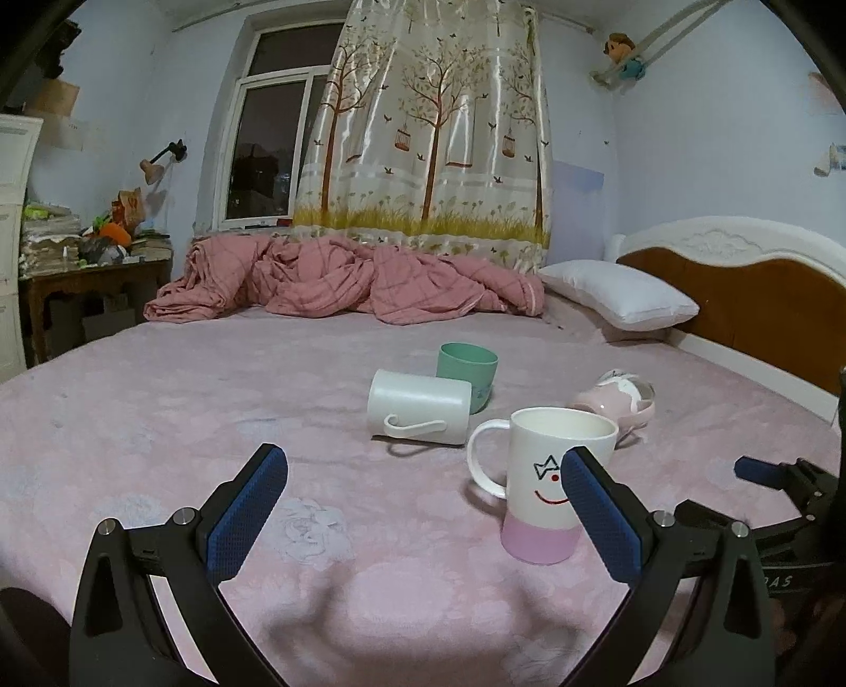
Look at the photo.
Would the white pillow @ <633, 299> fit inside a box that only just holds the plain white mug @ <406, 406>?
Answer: no
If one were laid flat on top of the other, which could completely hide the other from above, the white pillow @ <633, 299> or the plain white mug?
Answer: the white pillow
